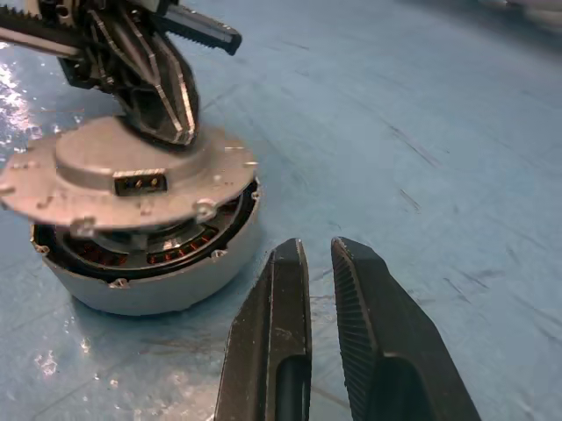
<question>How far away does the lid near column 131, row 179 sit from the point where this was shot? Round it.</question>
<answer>11 cm</answer>
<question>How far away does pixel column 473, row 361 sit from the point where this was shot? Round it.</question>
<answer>14 cm</answer>
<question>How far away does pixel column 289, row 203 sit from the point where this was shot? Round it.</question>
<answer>20 cm</answer>
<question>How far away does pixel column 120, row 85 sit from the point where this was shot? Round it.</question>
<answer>13 cm</answer>
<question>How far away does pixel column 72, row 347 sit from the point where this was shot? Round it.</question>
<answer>14 cm</answer>
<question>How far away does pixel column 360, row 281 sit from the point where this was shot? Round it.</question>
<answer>7 cm</answer>
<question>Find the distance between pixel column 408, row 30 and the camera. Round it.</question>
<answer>40 cm</answer>
